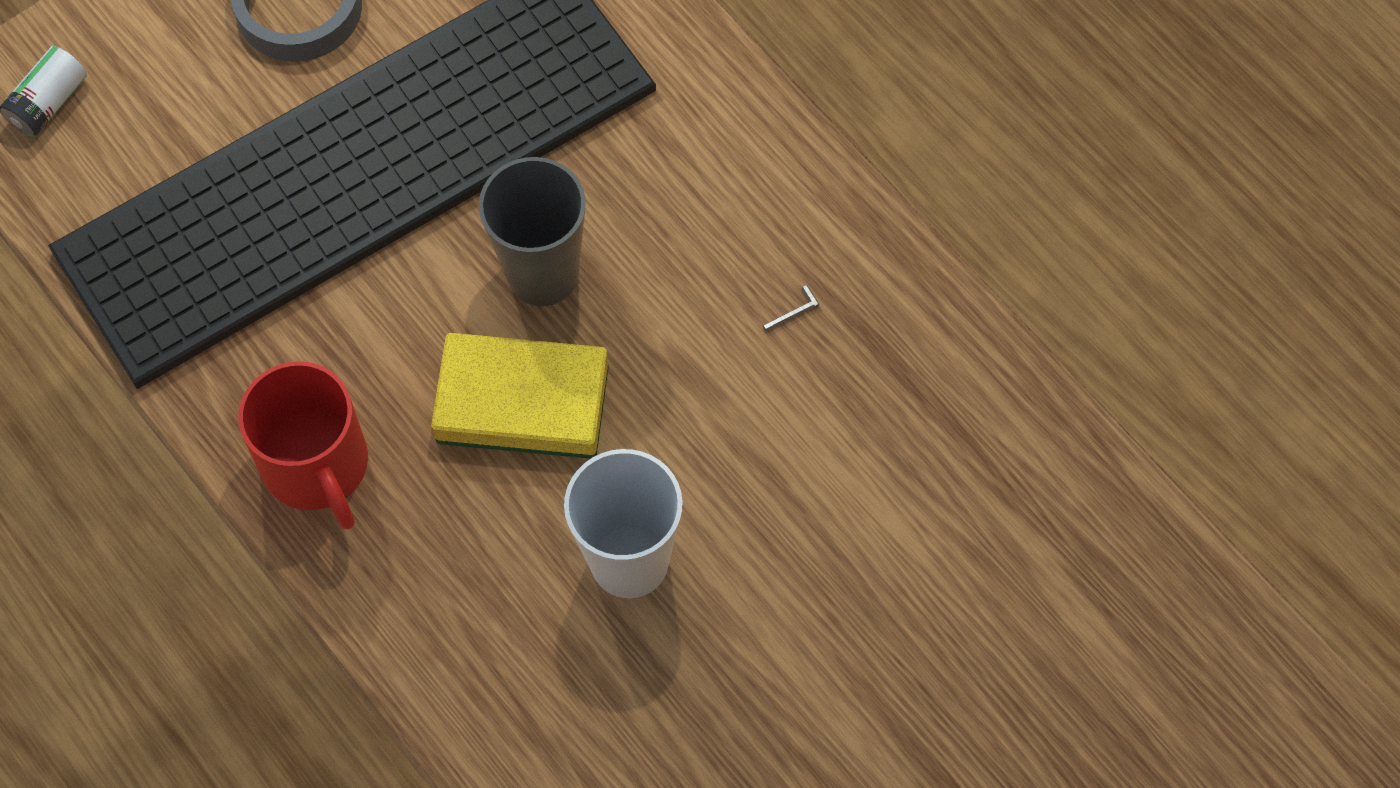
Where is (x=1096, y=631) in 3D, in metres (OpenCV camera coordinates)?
(0.266, 0.159, 1.706)

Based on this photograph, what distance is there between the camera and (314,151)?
6.039ft

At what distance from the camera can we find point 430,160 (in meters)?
1.837

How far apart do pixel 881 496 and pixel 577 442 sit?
21.2 cm

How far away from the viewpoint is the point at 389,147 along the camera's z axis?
1.841m

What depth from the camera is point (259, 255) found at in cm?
181.1

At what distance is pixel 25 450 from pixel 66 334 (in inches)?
5.62

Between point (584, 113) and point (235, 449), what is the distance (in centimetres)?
35.2

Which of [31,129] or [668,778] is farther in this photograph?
[31,129]

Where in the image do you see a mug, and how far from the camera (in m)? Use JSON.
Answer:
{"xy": [301, 431], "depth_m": 1.767}

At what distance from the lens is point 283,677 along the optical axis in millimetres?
2667

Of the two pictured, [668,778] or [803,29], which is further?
[803,29]

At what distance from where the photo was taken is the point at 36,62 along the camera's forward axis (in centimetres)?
189.3

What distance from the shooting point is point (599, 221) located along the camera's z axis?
1834mm

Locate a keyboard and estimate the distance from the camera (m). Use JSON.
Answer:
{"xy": [344, 176], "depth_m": 1.832}

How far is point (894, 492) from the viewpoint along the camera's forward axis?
1.748 metres

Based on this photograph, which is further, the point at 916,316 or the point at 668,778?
the point at 916,316

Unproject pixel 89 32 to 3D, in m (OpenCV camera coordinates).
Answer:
(-0.457, -0.271, 1.903)

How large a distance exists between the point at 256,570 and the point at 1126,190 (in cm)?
105.9
